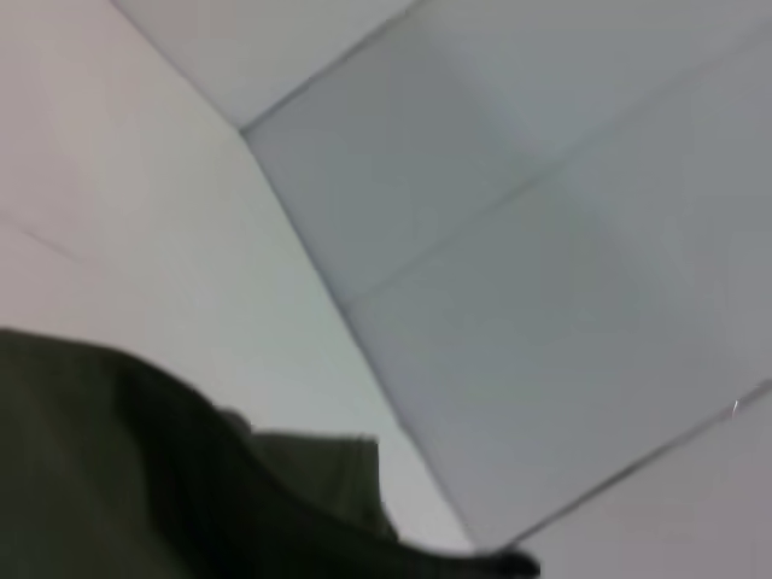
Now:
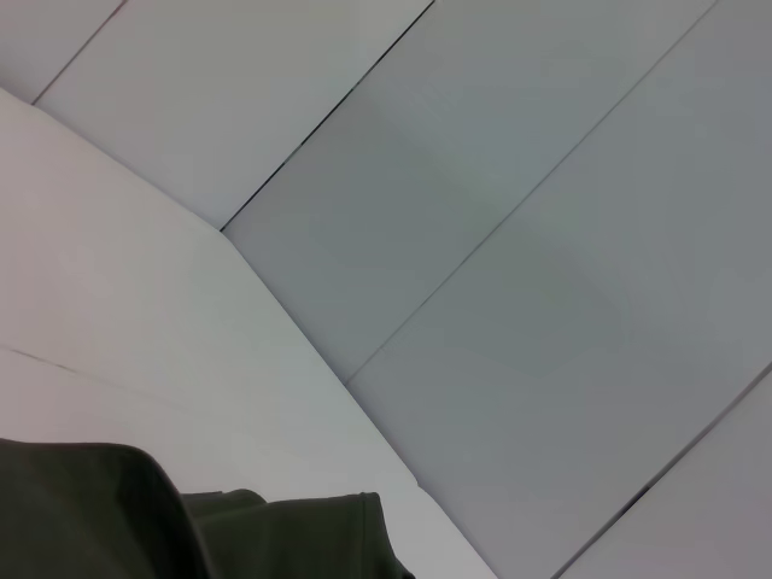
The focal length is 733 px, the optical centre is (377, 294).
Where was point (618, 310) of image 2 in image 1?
[639, 285]
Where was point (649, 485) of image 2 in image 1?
[637, 466]
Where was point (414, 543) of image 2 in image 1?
[391, 485]
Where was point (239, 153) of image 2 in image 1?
[271, 53]
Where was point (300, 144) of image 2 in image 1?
[337, 54]
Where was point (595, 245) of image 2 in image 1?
[628, 213]
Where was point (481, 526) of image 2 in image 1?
[459, 477]
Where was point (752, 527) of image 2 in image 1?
[733, 526]
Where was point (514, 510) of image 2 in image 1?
[494, 467]
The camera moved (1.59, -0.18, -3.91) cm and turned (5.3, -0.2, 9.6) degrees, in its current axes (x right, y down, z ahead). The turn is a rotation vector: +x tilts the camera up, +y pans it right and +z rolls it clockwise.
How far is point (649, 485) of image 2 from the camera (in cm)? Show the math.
In image 1: (637, 466)
Lens distortion: small
Corrected for the turn = (637, 466) rotated by (-5.3, 0.2, -9.6) degrees = (678, 492)
Shift in x = 678 - 649 = 29 px
Pixels from centre = 678 - 377 = 301 px
Depth = (focal length × move right - pixels from centre × move ahead) / shift = (733 × 1.59 - 301 × (-3.91)) / 29 = (1165.47 - (-1176.91)) / 29 = 2342.38 / 29 = 80.8 cm
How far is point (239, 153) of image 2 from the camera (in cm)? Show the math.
In image 1: (271, 53)
Lens distortion: small
Corrected for the turn = (271, 53) rotated by (-5.3, 0.2, -9.6) degrees = (244, 146)
Shift in y = 146 - 153 = -7 px, too small to triangulate
Depth ≈ 113.2 cm
